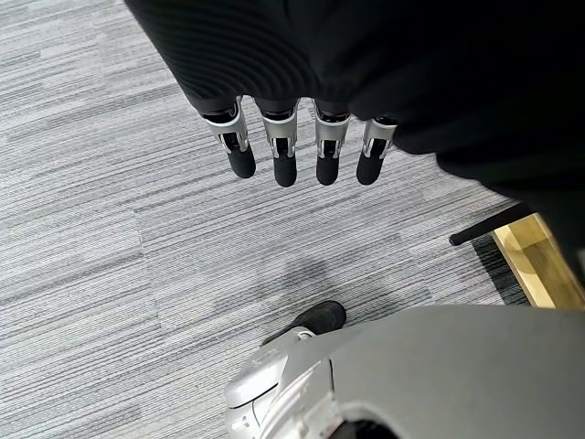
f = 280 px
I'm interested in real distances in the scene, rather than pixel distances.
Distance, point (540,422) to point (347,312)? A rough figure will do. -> 512 mm
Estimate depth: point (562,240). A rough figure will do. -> 78 mm
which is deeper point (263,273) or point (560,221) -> Point (263,273)
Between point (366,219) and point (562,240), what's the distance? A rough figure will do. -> 541 mm
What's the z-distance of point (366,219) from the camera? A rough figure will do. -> 613 mm
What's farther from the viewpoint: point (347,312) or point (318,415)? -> Point (347,312)
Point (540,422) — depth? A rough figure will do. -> 66 mm
